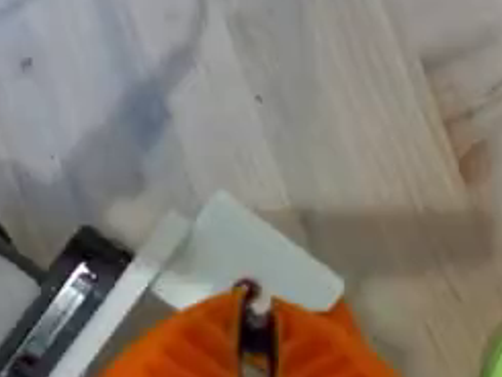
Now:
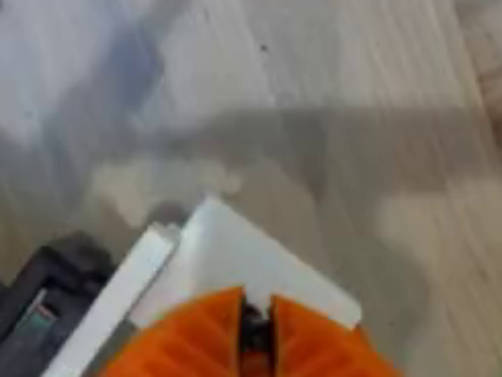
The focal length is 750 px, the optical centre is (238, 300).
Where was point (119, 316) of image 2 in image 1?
[142, 289]
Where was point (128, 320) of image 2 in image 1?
[150, 292]
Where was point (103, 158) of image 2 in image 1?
[118, 194]
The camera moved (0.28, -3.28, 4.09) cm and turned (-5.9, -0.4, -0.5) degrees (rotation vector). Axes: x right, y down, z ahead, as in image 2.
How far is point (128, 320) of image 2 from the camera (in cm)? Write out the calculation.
Same point in image 1: (150, 292)
Lens distortion: small
With the camera's turn undone = (150, 292) rotated by (5.9, 0.4, 0.5) degrees = (155, 214)
Disparity in y = 214 - 320 = -106 px
Pixels from centre = 214 - 300 = -86 px
Depth = (focal length * move down - pixels from centre * move ahead) / disparity = (750 * (-3.28) - (-86) * 4.09) / (-106) = (-2460 - (-351.74)) / (-106) = -2108.26 / (-106) = 19.9 cm
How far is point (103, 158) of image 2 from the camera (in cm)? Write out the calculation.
Same point in image 1: (118, 194)
Lens distortion: small
With the camera's turn undone = (118, 194) rotated by (5.9, 0.4, 0.5) degrees = (122, 113)
Disparity in y = 113 - 158 = -45 px
Pixels from centre = 113 - 300 = -187 px
Depth = (focal length * move down - pixels from centre * move ahead) / disparity = (750 * (-3.28) - (-187) * 4.09) / (-45) = (-2460 - (-764.83)) / (-45) = -1695.17 / (-45) = 37.7 cm
